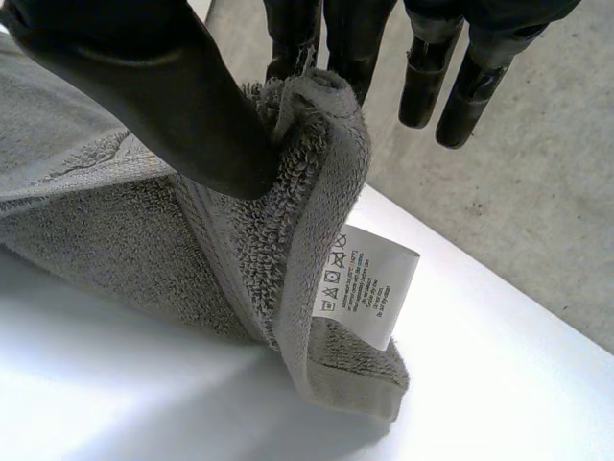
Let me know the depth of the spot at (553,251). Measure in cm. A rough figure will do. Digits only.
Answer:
57
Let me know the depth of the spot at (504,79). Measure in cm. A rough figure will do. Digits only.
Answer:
58
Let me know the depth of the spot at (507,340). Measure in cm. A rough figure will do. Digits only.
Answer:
45
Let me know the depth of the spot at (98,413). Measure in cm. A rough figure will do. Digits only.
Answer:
19
